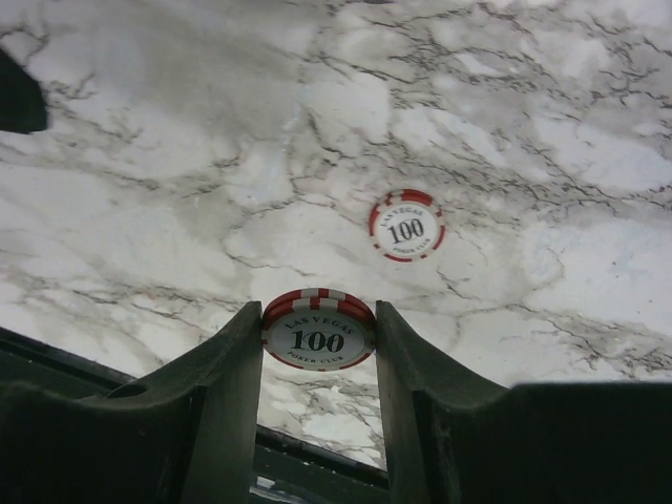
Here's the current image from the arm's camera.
> At what distance from the camera does the held chip at pixel [318, 333] appear?
A: 108 millimetres B: 205 millimetres
A
> Say the depth of the bench at pixel [146, 159].
A: 113 millimetres B: 221 millimetres
B
> For the log: distance between the point at [85, 271] and the bench at pixel [146, 159]?
A: 101 millimetres B: 214 millimetres C: 147 millimetres D: 69 millimetres
A
> Of the point at [428, 337] and the loose chip at pixel [405, 225], which is a longer way from the camera?
A: the point at [428, 337] B: the loose chip at pixel [405, 225]
A
> Range to the point at [85, 271]?
A: 269 millimetres B: 166 millimetres C: 708 millimetres D: 436 millimetres
A
